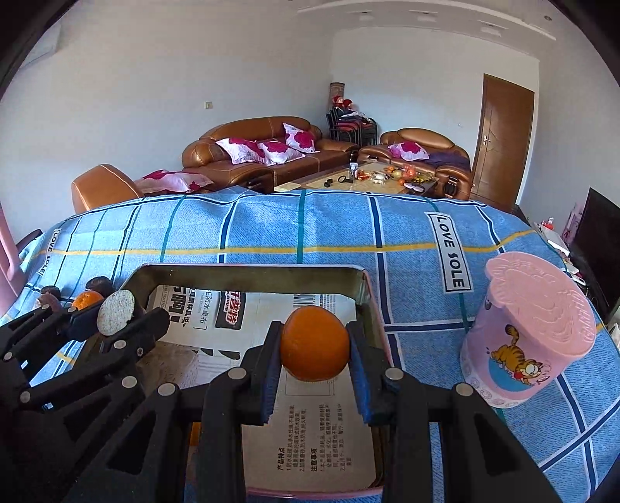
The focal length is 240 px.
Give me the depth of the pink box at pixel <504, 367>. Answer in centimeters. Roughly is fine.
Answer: 10 centimetres
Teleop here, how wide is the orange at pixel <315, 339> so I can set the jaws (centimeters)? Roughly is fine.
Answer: 3 centimetres
